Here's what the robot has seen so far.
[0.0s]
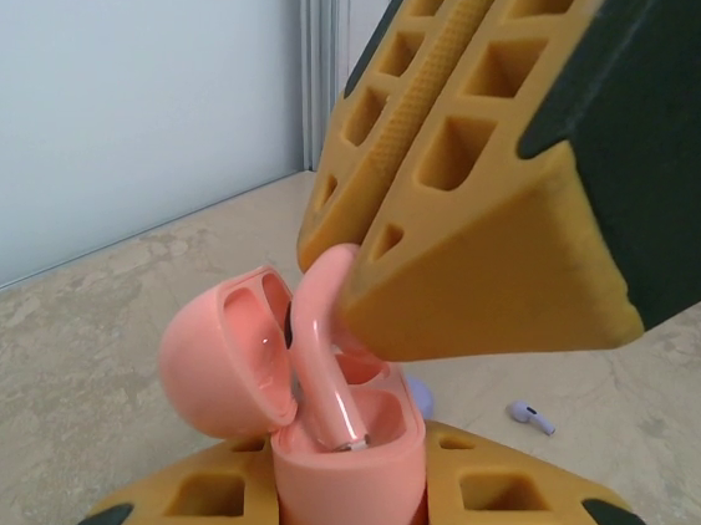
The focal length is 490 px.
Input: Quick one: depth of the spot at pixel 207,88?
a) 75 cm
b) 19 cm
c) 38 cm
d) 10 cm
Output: a
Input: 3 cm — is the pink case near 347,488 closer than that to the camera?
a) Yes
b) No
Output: b
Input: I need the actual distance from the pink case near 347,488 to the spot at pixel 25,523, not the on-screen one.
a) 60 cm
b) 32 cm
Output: b
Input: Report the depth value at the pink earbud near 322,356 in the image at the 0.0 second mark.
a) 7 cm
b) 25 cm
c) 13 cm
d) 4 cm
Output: a
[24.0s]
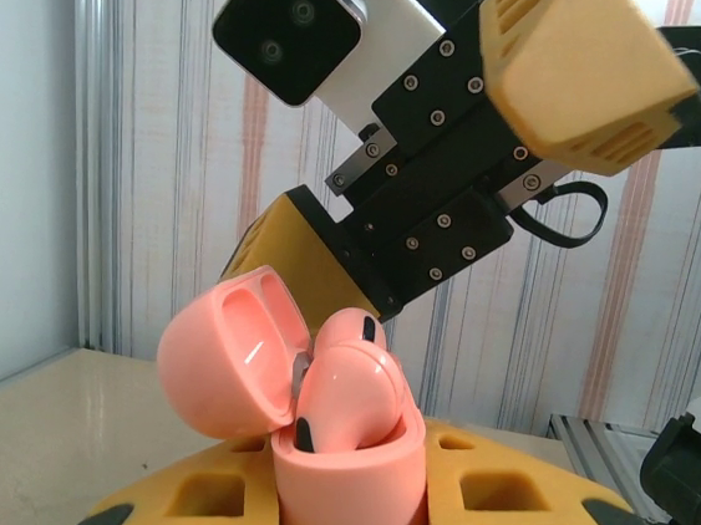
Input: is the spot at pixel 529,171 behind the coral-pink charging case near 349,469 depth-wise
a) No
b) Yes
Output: b
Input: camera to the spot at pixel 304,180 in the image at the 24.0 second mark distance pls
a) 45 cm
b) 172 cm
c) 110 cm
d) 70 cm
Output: d
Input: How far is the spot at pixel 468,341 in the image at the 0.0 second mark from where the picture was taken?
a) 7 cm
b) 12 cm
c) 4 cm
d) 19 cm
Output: a
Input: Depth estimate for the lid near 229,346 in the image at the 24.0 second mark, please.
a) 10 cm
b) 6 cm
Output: b
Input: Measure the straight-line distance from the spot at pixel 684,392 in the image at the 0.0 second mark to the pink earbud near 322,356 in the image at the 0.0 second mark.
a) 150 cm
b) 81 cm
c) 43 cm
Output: c
